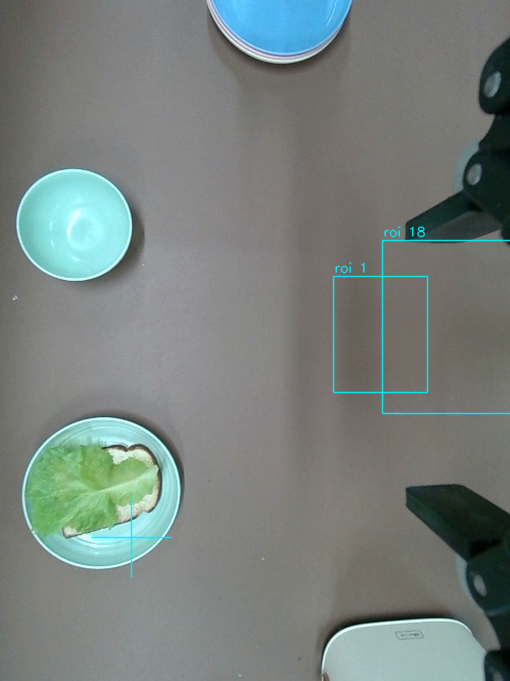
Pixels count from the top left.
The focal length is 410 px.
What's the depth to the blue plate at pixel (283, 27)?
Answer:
roughly 55.3 centimeters
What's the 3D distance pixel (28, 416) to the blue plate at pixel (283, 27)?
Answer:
roughly 62.5 centimeters
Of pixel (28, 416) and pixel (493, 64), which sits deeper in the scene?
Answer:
pixel (28, 416)
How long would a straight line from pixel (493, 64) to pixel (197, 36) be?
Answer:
roughly 59.3 centimeters
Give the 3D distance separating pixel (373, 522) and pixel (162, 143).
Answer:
roughly 61.7 centimeters
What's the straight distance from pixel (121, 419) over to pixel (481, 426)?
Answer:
roughly 52.8 centimeters
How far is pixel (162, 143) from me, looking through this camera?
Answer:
roughly 55.4 centimeters
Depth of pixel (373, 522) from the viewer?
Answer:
roughly 60.6 centimeters
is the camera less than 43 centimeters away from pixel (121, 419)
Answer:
no
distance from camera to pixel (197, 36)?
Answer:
roughly 55.5 centimeters
